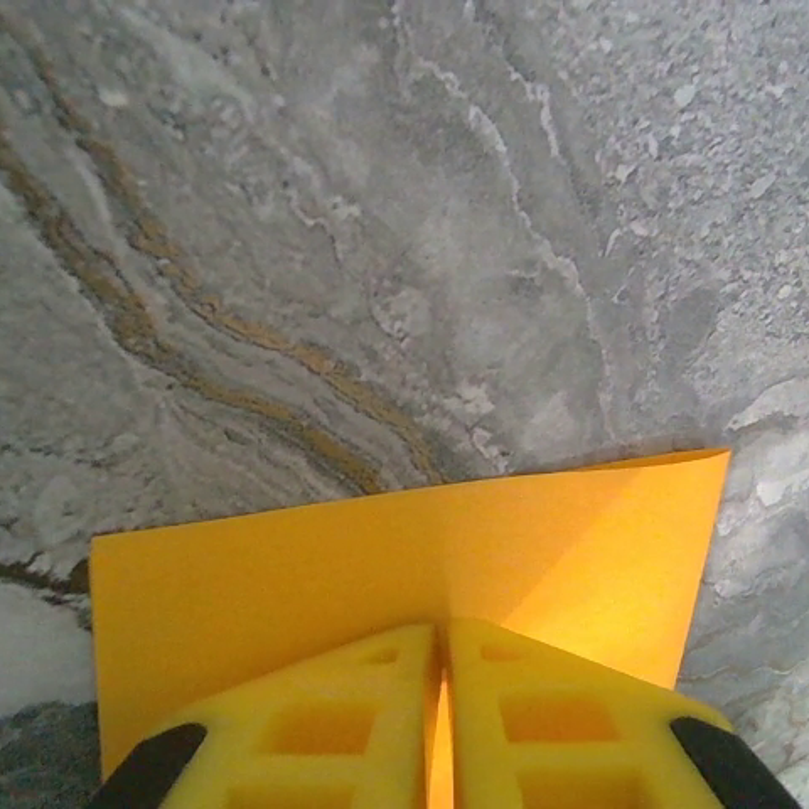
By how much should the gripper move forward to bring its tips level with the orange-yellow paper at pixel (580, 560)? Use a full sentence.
The fingertips would come level with the orange-yellow paper at pixel (580, 560) after a forward move of 1.3 cm.
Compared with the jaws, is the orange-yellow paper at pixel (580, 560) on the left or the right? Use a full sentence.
With respect to the fingers, the orange-yellow paper at pixel (580, 560) is located on the right.
